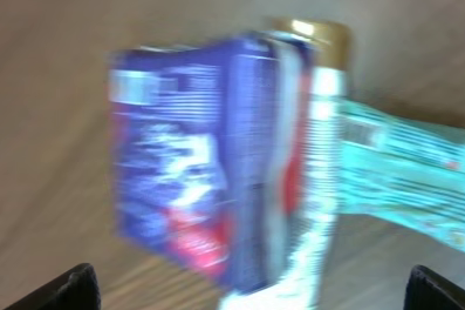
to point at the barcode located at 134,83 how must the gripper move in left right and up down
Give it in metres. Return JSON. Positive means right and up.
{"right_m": -0.067, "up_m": 0.014}
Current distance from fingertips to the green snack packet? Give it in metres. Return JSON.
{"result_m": 0.171}
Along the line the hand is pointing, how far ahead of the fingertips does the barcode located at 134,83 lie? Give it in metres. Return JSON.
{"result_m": 0.139}
